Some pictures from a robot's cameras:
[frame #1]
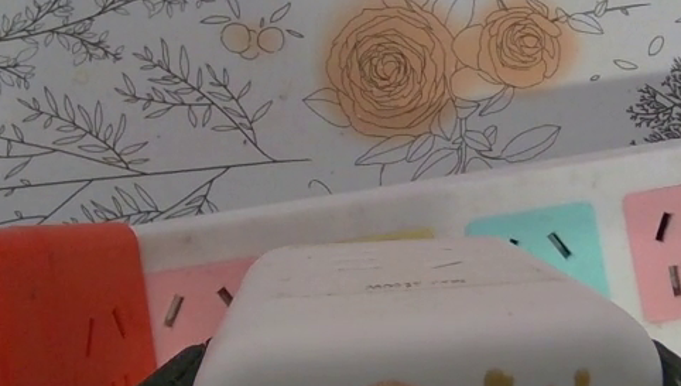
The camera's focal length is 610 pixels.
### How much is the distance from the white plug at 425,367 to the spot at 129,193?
~0.138 m.

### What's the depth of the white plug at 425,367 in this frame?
~0.071 m.

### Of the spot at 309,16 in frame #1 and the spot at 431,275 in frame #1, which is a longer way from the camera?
The spot at 309,16 in frame #1.

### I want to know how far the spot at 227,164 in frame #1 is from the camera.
~0.187 m.

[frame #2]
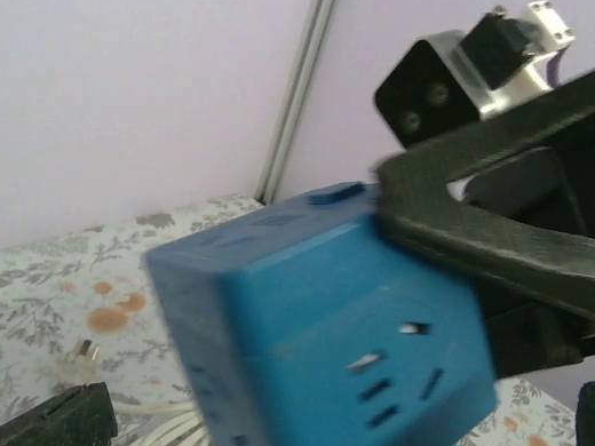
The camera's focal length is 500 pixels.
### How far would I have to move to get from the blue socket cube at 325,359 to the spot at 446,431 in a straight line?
~0.038 m.

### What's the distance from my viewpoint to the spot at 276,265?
~0.085 m.

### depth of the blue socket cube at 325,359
~0.090 m.

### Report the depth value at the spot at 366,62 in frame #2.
~0.755 m.

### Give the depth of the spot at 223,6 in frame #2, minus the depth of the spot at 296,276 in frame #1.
0.542 m.

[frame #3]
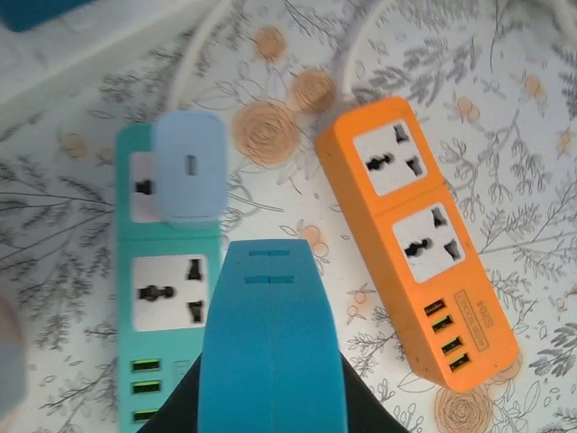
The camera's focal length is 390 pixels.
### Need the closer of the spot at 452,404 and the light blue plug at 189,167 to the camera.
The light blue plug at 189,167.

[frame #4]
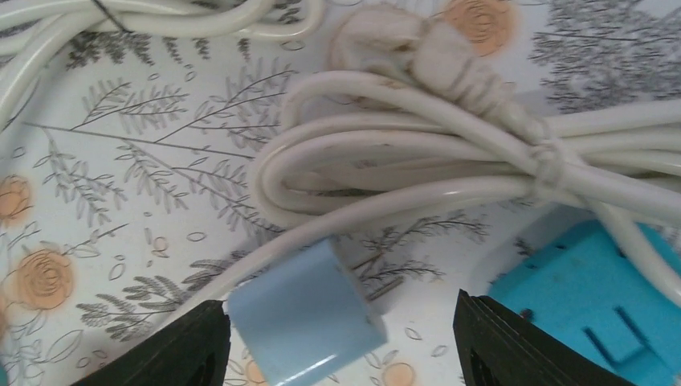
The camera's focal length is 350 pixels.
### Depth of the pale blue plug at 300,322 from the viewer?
~0.097 m.

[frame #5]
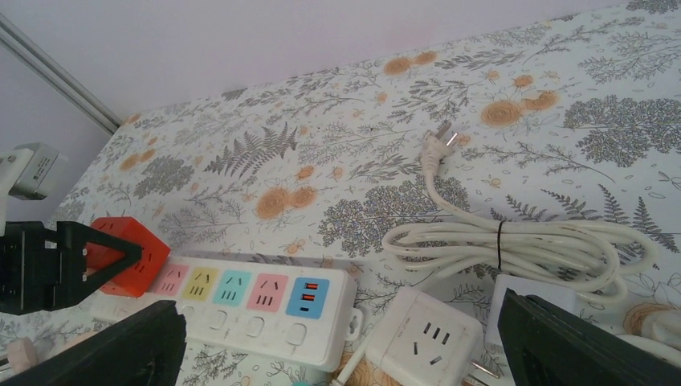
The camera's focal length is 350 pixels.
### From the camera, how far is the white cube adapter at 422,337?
~0.216 m.

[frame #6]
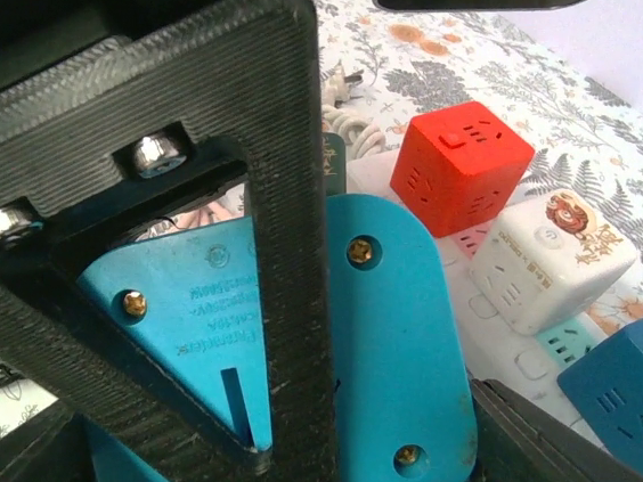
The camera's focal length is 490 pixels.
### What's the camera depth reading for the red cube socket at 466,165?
~0.297 m.

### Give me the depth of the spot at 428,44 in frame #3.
~0.262 m.

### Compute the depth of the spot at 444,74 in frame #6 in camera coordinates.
~0.532 m.

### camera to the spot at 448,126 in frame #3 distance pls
~0.259 m.

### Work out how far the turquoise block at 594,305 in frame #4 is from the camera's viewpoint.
~0.116 m.

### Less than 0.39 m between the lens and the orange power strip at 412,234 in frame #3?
Yes.

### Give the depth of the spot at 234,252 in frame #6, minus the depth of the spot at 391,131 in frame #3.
-0.138 m.

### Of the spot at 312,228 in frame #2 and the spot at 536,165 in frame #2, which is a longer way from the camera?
The spot at 536,165 in frame #2.

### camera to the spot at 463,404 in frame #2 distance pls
~0.109 m.

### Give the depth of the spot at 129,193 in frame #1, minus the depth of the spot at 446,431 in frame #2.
0.082 m.

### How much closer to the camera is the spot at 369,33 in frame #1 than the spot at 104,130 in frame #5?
0.567 m.

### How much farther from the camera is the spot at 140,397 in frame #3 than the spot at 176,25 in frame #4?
0.041 m.

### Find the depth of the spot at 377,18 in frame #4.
~0.100 m.

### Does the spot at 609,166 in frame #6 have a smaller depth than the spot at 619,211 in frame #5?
No.

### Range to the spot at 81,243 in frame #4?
~0.150 m.

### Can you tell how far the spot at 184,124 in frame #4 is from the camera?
~0.147 m.

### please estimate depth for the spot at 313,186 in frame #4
~0.127 m.

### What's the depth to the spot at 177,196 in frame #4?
~0.146 m.

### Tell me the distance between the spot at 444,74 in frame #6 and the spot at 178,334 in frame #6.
~0.518 m.

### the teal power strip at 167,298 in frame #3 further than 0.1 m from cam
Yes.

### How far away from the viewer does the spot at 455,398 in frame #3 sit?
~0.239 m.

